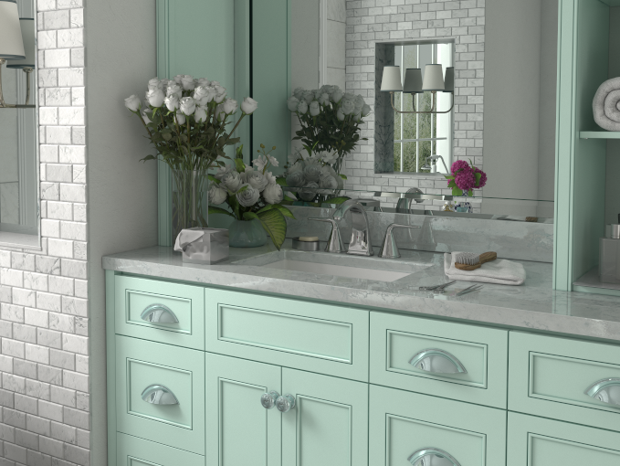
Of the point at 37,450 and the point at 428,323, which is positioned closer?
the point at 428,323

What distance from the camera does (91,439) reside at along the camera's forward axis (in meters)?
2.91

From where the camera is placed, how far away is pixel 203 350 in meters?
2.70

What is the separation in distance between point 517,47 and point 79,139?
1.54 m

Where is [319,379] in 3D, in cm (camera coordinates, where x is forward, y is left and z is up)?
(246, -3, -44)

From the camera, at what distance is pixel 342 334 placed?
2.41 metres

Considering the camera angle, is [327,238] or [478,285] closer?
[478,285]

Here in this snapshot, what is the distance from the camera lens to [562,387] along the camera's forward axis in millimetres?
2092

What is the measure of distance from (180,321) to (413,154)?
104 cm

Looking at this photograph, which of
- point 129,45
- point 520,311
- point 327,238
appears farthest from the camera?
point 327,238

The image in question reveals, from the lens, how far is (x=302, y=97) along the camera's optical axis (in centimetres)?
321

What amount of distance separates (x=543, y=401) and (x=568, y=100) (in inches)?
32.3

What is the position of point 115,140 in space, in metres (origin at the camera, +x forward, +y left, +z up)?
(2.88, 0.70, 0.33)

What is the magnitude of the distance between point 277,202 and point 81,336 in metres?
0.86

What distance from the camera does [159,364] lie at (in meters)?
2.79

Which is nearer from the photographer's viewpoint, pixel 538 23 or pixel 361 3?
pixel 538 23

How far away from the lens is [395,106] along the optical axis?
3.00 m

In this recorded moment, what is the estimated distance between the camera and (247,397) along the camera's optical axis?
103 inches

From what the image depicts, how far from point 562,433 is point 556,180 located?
687 millimetres

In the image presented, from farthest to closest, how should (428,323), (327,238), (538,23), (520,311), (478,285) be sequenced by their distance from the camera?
(327,238) > (538,23) > (478,285) > (428,323) > (520,311)

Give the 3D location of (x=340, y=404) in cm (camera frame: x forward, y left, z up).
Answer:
(243, -9, -50)

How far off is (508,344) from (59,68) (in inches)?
69.3

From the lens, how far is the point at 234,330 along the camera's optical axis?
2616 millimetres
